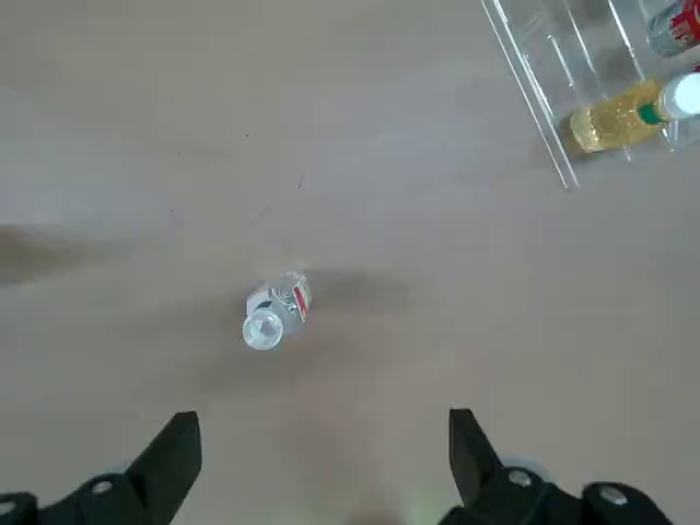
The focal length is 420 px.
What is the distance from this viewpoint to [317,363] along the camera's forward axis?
25.40 inches

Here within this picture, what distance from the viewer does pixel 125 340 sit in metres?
0.646

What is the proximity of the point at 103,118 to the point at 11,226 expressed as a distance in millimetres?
216

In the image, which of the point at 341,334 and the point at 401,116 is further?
the point at 341,334

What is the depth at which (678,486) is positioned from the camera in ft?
2.166

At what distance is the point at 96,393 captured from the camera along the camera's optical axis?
25.92 inches

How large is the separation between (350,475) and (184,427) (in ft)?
2.012

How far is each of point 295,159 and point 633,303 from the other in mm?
539

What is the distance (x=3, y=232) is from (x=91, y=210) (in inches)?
5.47

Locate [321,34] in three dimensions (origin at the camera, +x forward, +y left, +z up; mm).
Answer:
(579, 42, 316)

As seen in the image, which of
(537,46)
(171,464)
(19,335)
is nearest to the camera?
(171,464)

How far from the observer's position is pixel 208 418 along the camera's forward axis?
0.661m

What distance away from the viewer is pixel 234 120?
0.597 m

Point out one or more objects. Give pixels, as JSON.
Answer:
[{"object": "clear tray", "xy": [547, 78]}]

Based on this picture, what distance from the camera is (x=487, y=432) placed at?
65.5 cm

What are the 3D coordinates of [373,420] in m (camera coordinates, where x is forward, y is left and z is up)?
(0.656, -0.034, -0.242)

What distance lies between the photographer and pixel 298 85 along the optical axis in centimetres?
58.9
